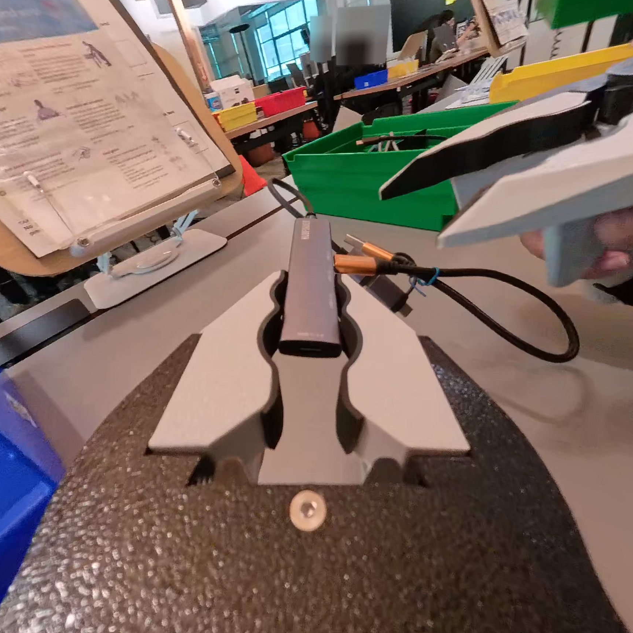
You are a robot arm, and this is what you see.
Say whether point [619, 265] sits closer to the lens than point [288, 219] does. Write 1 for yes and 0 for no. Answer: 1
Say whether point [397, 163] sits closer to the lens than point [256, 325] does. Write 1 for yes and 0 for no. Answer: 0
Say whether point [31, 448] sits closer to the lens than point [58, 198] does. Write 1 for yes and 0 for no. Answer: 1
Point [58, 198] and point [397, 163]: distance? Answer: 396 mm.
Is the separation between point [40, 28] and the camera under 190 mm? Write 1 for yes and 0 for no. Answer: 0
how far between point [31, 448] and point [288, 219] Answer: 459 mm.
